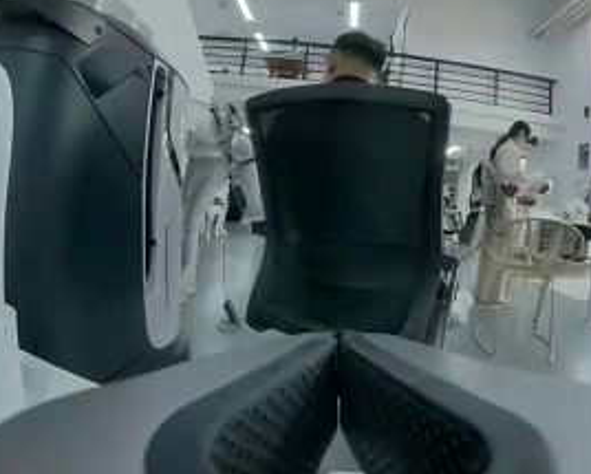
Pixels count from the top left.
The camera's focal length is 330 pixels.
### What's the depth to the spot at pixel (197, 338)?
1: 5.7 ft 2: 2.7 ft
1

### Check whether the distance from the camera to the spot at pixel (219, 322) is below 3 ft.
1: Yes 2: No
2

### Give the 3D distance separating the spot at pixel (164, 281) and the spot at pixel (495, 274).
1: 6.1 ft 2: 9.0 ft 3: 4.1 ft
2

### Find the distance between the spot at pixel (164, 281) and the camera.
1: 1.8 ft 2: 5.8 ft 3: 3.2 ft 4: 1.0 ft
3

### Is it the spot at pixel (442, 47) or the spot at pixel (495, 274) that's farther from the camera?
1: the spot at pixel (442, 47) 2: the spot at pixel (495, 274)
1

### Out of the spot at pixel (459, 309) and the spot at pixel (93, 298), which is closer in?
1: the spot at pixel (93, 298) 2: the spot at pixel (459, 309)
1

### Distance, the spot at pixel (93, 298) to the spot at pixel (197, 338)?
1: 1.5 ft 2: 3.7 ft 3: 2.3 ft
2

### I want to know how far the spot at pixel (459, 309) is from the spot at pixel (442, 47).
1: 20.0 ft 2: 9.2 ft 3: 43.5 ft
1

